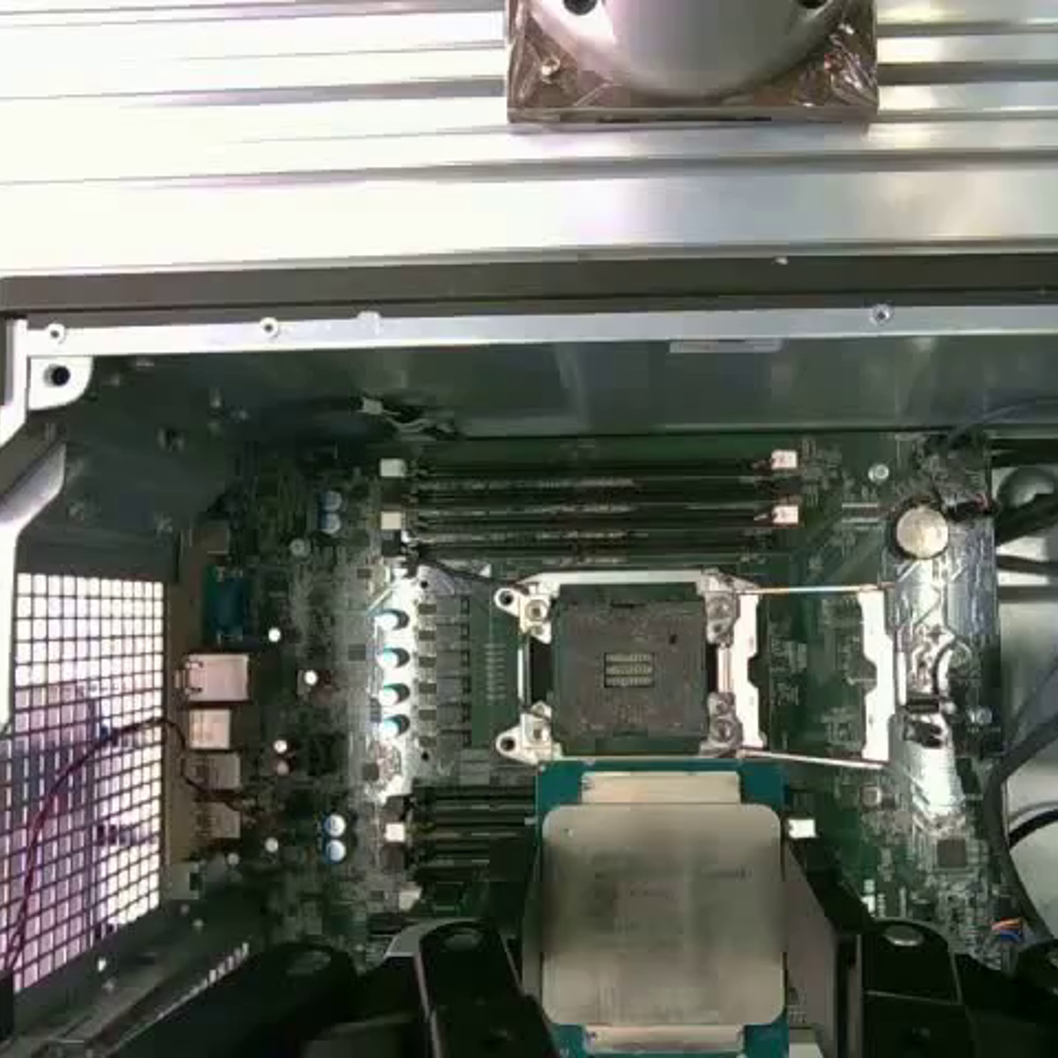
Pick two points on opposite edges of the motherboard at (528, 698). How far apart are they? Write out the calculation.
True span: about 28.2 cm
Edges: (249, 699), (994, 697)
Span in the image = sqrt((994 - 249)^2 + (699 - 697)^2) = 745 px
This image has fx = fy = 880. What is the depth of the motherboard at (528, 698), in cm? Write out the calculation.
Depth = focal length * true span / span in the image = 880 * 28.2 / 745 = 33.3 cm
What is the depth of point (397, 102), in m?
0.379
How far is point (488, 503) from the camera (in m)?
0.342
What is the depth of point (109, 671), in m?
0.274
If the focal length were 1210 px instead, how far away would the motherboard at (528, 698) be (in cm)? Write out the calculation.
Depth = focal length * true span / span in the image = 1210 * 28.2 / 745 = 45.8 cm
